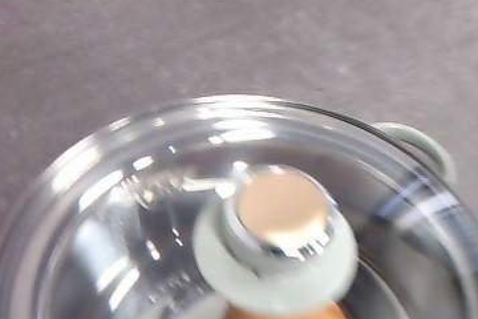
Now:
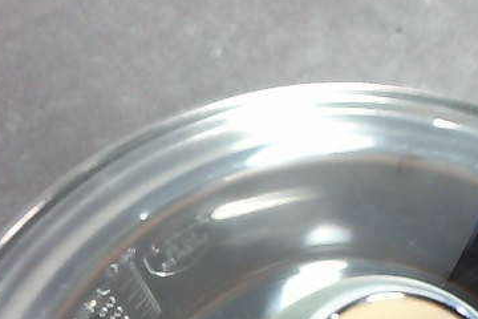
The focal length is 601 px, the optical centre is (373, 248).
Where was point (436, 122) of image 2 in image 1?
[323, 126]
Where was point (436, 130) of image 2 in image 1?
[324, 131]
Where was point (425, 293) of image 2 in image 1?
[296, 175]
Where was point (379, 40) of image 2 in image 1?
[304, 94]
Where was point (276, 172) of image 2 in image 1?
[225, 145]
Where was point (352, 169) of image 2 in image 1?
[272, 150]
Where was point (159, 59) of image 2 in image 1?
[140, 92]
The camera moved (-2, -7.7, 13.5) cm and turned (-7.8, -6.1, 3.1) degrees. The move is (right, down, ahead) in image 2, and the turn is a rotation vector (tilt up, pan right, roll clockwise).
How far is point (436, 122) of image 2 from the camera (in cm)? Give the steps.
Match in image 1: (323, 126)
Lens distortion: small
Corrected for the turn = (323, 126) rotated by (7.8, 6.1, -3.1) degrees = (377, 40)
Parallax in y = 40 - 122 = -82 px
Pixels from centre = 40 - 248 = -208 px
Depth = (focal length × move down - pixels from centre × move ahead) / parallax = (601 × (-7.7) - (-208) × 13.5) / (-82) = (-4627.7 - (-2808)) / (-82) = -1819.7 / (-82) = 22.2 cm
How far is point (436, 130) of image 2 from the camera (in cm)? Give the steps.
Match in image 1: (324, 131)
Lens distortion: small
Corrected for the turn = (324, 131) rotated by (7.8, 6.1, -3.1) degrees = (379, 45)
Parallax in y = 45 - 130 = -85 px
Pixels from centre = 45 - 248 = -203 px
Depth = (focal length × move down - pixels from centre × move ahead) / parallax = (601 × (-7.7) - (-203) × 13.5) / (-85) = (-4627.7 - (-2740.5)) / (-85) = -1887.2 / (-85) = 22.2 cm
